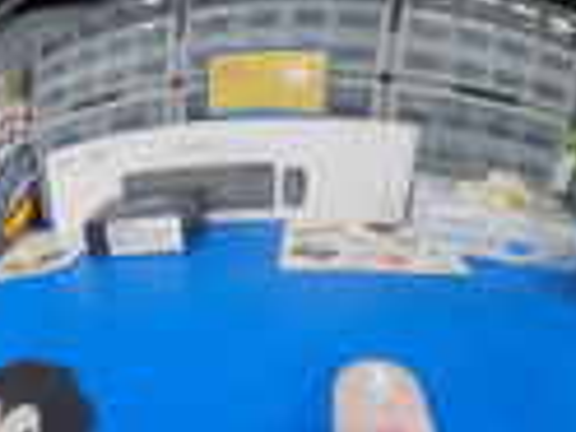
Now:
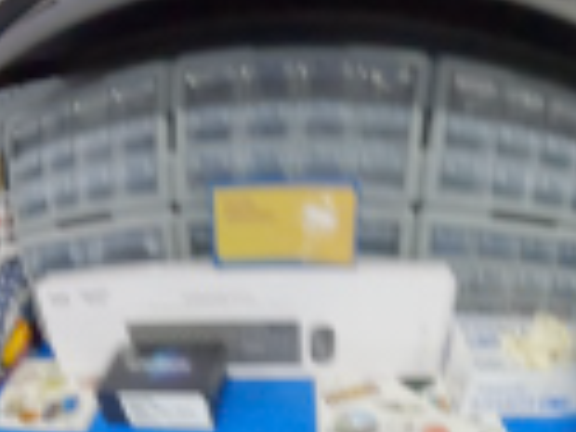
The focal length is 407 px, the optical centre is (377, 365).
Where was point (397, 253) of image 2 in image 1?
[367, 115]
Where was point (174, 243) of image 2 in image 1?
[172, 111]
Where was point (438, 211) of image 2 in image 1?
[406, 83]
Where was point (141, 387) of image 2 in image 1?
[126, 216]
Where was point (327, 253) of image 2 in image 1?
[302, 104]
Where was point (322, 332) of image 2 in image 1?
[295, 173]
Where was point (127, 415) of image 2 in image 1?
[110, 247]
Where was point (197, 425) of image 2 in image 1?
[171, 247]
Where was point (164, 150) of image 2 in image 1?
[173, 39]
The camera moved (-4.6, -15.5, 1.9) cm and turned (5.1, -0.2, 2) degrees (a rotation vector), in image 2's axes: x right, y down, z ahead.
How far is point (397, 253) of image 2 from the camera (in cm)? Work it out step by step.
Same point in image 1: (367, 115)
Lens distortion: too large to triangulate
Estimated depth ≈ 48.9 cm
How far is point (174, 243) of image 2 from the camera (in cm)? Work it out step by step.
Same point in image 1: (172, 111)
Lens distortion: too large to triangulate
Estimated depth ≈ 44.3 cm
